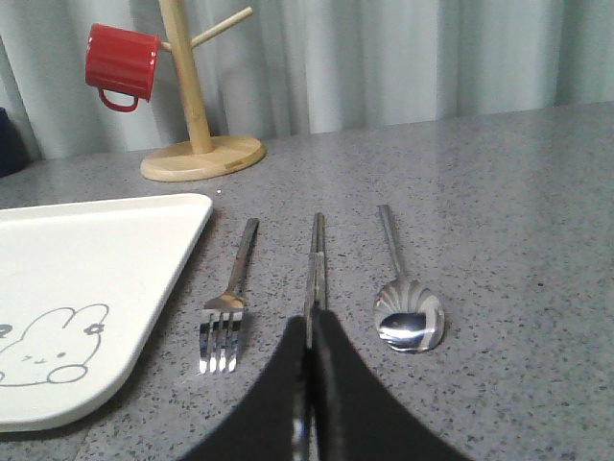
### Does the plate seen at (90, 269) appear on the right-hand side relative to the gripper? (Y/N)
N

### How far must you still advance to be level with the spoon seen at (408, 312) in cm?
12.3 cm from the fingertips.

### What lateral correction lines the TCP up with the spoon seen at (408, 312) in cm?
Roughly 5.2 cm to the right.

### remaining end effector advance to the plate seen at (90, 269) in cm?
The plate seen at (90, 269) is 21.9 cm ahead.

